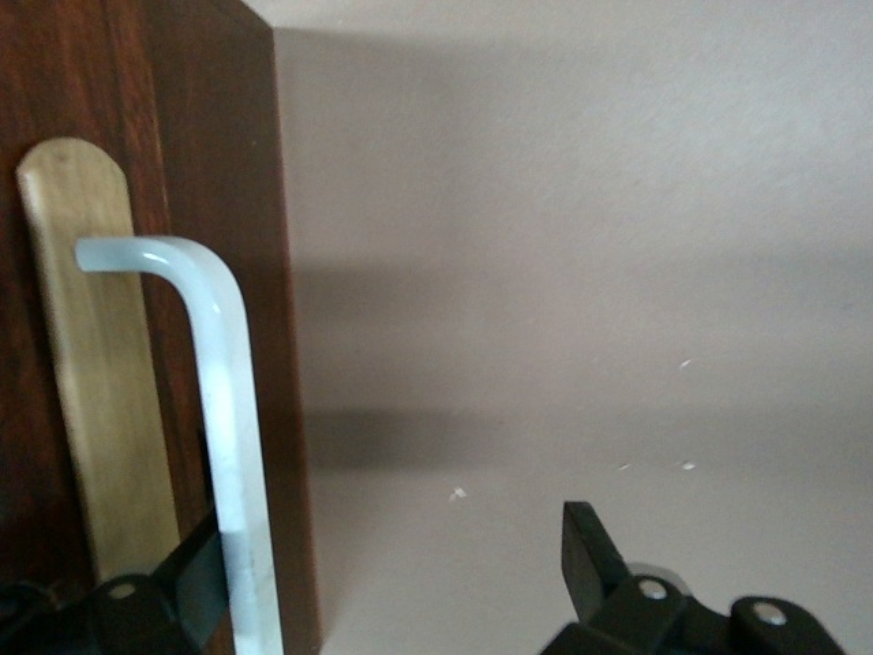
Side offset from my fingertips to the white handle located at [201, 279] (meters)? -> Just about 0.042 meters to the left.
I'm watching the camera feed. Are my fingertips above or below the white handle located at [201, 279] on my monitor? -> The fingertips appear below the white handle located at [201, 279] in the image.
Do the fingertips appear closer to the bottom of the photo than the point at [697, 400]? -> Yes.
